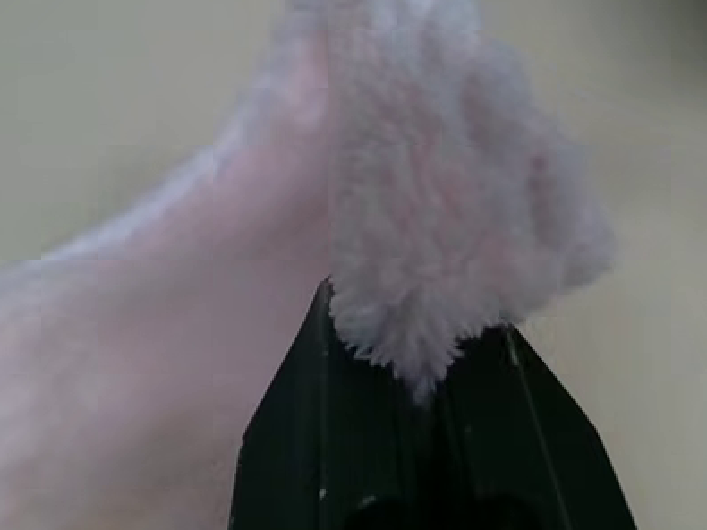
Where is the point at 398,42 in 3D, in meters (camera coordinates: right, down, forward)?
(0.005, -0.025, 0.077)

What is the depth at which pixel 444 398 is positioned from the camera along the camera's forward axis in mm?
66

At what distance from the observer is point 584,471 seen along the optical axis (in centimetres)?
6.4

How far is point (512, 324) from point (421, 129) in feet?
0.070

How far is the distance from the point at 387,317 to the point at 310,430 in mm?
13

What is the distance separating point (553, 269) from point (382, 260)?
17 mm

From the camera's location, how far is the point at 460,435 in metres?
0.064

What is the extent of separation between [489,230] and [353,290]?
14mm

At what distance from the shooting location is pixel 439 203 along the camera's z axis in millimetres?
69

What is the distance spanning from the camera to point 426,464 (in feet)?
0.224

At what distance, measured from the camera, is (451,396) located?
0.216 feet

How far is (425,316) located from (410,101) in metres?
0.022

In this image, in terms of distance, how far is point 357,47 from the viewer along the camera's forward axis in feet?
0.262

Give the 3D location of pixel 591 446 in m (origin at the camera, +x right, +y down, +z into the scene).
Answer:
(0.022, 0.016, 0.066)

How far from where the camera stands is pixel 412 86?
2.90 inches

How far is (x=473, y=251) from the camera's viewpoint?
6.8 centimetres

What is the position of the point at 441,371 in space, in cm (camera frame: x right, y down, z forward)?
(0.8, 1.0, 6.7)
